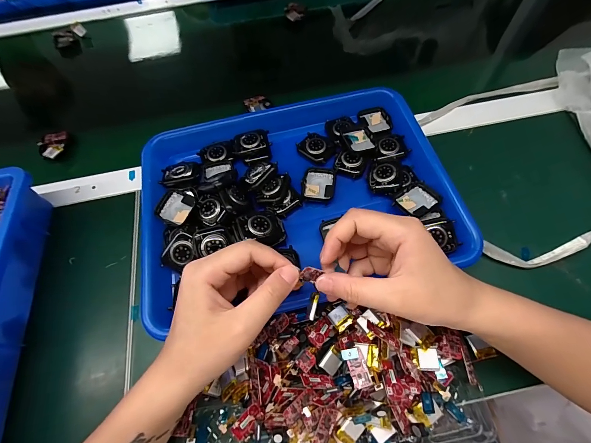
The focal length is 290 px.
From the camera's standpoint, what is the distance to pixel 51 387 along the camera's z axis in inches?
12.03

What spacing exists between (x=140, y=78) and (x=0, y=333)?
62.38 inches

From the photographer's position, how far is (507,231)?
1.078ft

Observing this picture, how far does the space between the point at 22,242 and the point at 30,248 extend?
13mm

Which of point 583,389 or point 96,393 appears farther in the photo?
point 96,393

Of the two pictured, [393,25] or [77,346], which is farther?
[393,25]

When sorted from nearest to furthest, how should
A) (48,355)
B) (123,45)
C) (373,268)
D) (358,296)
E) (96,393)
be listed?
(358,296) → (373,268) → (96,393) → (48,355) → (123,45)

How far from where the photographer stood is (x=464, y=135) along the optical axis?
1.253ft

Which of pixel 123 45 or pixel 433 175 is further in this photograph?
pixel 123 45

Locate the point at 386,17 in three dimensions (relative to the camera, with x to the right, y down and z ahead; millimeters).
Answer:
(238, -534, 756)

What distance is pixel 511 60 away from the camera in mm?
817

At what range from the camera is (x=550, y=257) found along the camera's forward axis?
0.298 metres

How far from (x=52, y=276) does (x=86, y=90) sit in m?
1.343

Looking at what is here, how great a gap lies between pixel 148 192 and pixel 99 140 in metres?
1.362

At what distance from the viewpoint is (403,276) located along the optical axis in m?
0.198

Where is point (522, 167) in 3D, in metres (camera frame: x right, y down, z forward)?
(0.280, -0.067, 0.356)

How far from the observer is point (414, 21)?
0.765m

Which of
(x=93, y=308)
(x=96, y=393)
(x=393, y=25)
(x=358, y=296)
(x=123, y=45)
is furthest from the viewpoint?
(x=123, y=45)

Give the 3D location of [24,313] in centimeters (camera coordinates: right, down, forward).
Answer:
(-28.0, 9.6, 29.9)

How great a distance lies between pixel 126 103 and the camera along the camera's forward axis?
148.1cm

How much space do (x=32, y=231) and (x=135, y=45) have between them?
5.543 ft

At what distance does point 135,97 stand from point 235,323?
171.3 cm

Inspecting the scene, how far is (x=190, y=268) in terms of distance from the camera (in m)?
0.189
